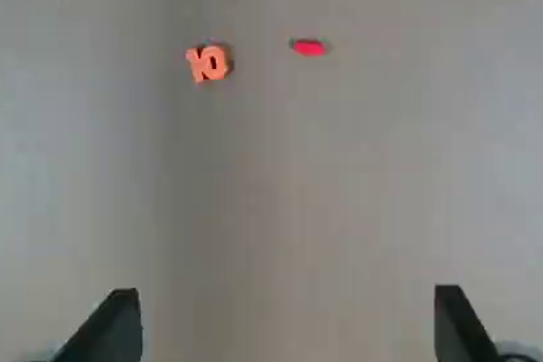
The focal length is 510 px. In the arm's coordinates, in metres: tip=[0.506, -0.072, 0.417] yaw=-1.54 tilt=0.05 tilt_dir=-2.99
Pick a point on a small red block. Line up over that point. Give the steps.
Small red block: at (305, 46)
Spot straight below the gripper: (310, 99)
Offset right in the picture ≈ -0.006 m
Offset up in the picture ≈ 0.060 m
Picture right, in the arm's axes = (cos(yaw), sin(yaw)) = (cos(-1.54), sin(-1.54)) = (0.031, -1.000)
Picture up, in the arm's axes = (-sin(yaw), cos(yaw)) = (1.000, 0.031)
Move = offset right × picture right + offset up × picture up = -0.006 × (0.031, -1.000) + 0.060 × (1.000, 0.031) = (0.060, 0.008) m
Target = tip + move = (0.506, -0.072) + (0.060, 0.008) = (0.566, -0.064) m
Length of the move = √(0.060² + 0.008²) = 0.061 m
Lined up already (within 0.02 m)? 0.061 ≥ 0.02, so no
